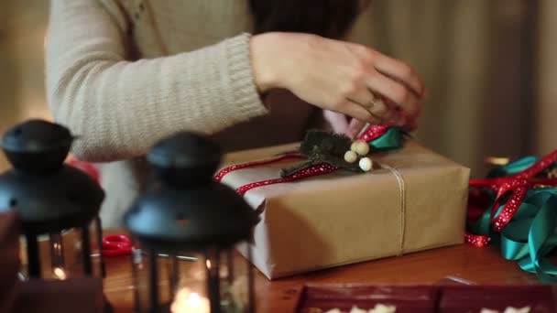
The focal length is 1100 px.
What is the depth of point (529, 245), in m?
1.325
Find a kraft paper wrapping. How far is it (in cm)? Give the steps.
Pixel: (353, 210)
Edge pixels: (261, 220), (466, 199)
Size in the image = sqrt((466 - 261)^2 + (220 - 199)^2) = 206 px
Real size ≈ 25.0 cm
Distance = focal length * real size / size in the image = 1100 * 25.0 / 206 = 133.5 cm
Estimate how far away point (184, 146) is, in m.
1.021
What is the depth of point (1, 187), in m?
1.095
